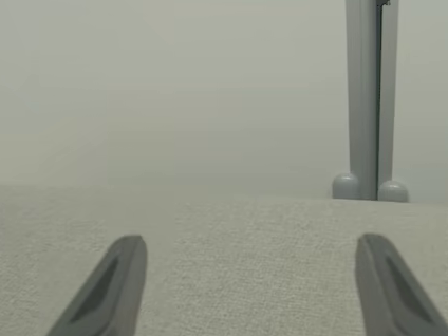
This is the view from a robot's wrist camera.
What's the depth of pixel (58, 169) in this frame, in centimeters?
94.9cm
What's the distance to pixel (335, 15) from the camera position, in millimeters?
655mm
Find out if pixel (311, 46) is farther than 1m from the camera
no
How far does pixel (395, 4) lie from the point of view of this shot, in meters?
0.611m
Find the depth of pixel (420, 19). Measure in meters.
0.608m
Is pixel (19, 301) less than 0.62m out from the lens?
yes
